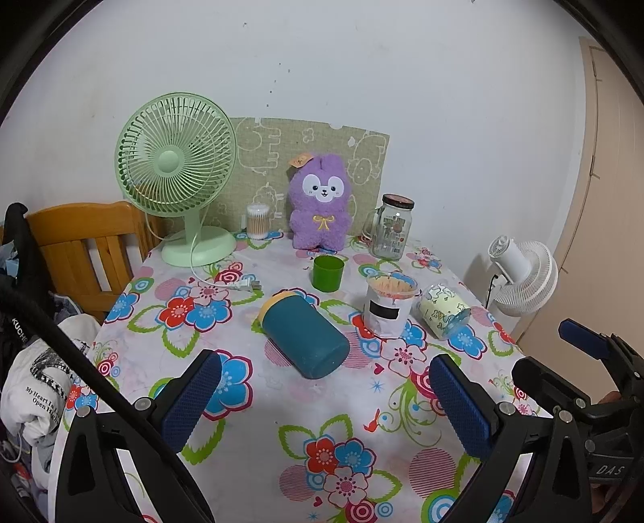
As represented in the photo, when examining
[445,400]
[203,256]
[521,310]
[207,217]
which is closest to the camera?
[445,400]

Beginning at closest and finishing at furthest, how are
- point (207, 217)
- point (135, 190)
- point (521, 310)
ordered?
point (135, 190) → point (207, 217) → point (521, 310)

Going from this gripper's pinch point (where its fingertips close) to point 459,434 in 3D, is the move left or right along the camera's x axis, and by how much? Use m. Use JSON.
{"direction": "right", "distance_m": 0.053}

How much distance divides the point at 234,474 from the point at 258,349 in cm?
16.1

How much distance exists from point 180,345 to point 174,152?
276 mm

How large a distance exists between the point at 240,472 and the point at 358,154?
2.081 feet

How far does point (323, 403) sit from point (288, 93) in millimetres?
586

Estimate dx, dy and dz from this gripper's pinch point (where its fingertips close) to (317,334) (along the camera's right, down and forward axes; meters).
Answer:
(-0.008, 0.024, 0.136)

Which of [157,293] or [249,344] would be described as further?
[157,293]

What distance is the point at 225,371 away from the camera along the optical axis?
0.260 meters

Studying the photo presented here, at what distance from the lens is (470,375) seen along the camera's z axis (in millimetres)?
288

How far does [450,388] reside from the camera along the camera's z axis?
9.0 centimetres

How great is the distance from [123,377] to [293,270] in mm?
344

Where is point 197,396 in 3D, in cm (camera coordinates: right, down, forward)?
(-5.2, 4.7, 8.3)

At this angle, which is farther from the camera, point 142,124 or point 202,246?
point 202,246

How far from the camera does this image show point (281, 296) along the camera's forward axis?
0.305m

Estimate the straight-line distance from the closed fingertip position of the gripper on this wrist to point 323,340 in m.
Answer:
0.133

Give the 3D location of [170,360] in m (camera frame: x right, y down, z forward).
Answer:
(-0.192, 0.099, 0.254)

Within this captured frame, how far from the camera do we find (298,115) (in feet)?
1.531

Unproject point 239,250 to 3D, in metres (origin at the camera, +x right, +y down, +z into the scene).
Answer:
(-0.182, -0.064, 0.507)

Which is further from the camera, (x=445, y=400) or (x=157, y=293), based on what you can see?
(x=157, y=293)

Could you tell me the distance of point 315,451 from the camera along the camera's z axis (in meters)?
0.196

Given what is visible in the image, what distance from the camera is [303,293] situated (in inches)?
16.06

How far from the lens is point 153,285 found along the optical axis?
36.5 centimetres

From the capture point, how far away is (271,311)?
0.290m

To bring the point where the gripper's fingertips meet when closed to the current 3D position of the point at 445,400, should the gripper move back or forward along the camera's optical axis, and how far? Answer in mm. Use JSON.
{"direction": "back", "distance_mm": 39}

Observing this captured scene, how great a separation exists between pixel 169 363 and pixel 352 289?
0.318 m
